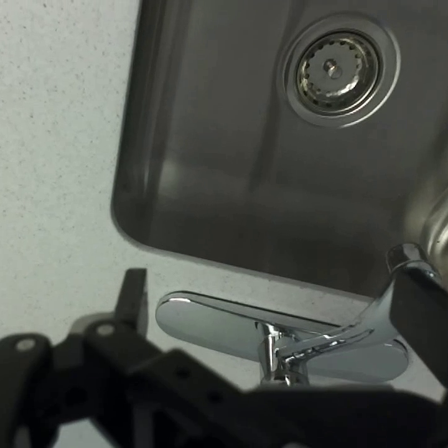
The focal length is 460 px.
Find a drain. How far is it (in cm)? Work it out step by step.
Position in the image: (342, 61)
Endpoints: (302, 32), (378, 108)
Apparent size = √((378 - 302)² + (108 - 32)²) = 107 px
True size ≈ 11.5 cm
Distance from the camera = focal length × true size / apparent size = 460 × 11.5 / 107 = 49.4 cm
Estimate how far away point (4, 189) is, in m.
0.41
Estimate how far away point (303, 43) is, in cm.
47.0
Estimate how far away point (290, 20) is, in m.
0.46
